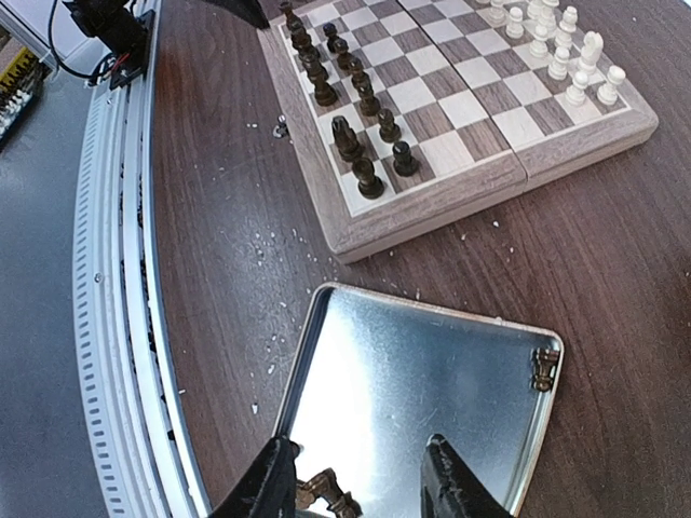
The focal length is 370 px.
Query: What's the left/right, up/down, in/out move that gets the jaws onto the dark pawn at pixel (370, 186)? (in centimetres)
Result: Head 1.1 cm to the right, 3.5 cm up and 16.9 cm forward.
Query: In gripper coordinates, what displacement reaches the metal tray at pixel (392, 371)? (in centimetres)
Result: In the end effector's own frame, reaching the metal tray at pixel (392, 371) takes a move of 2.5 cm to the right, 7.3 cm down and 11.7 cm forward.
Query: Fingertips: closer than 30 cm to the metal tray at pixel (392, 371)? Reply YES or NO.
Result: YES
